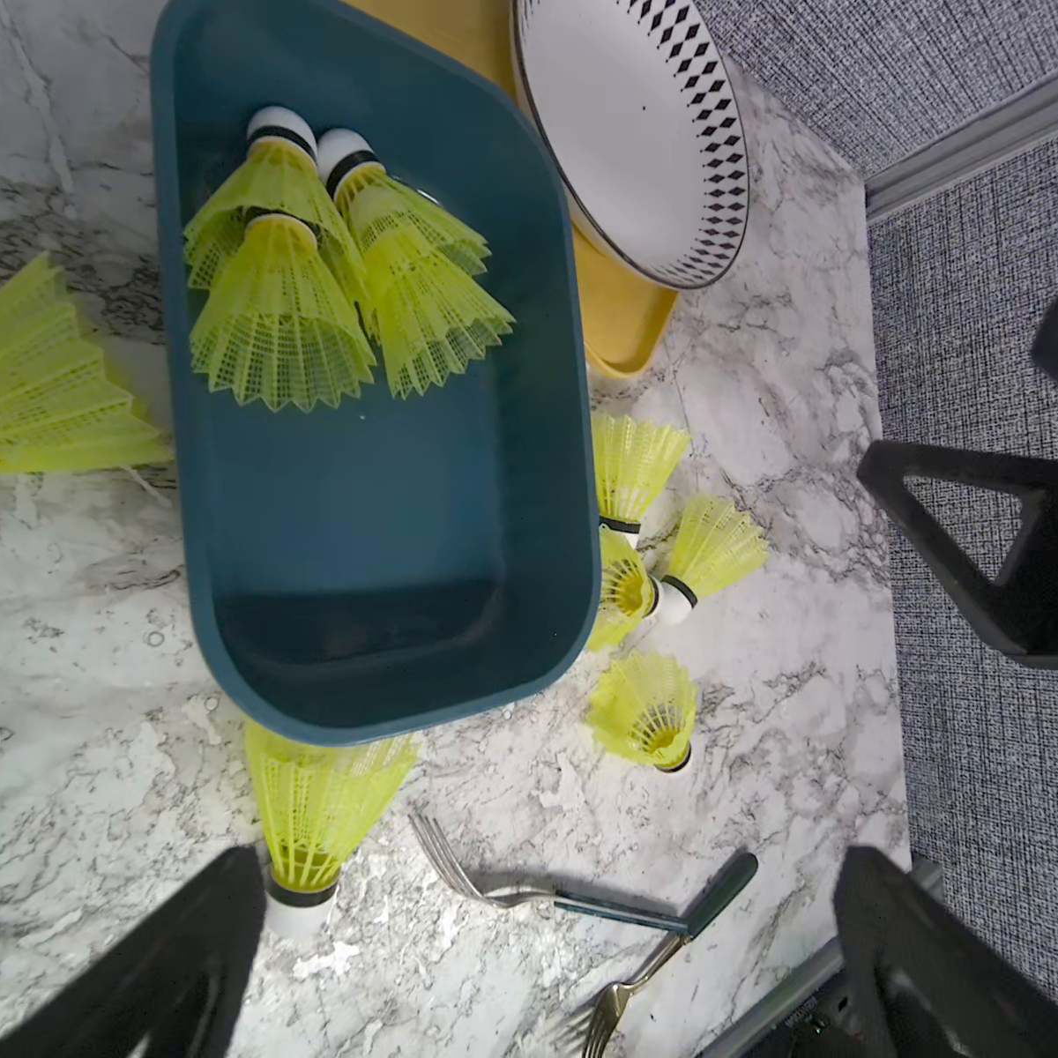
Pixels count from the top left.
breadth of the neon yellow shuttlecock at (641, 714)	6.0 cm
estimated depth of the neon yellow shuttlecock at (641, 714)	33.8 cm
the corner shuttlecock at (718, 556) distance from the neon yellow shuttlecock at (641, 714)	10.8 cm
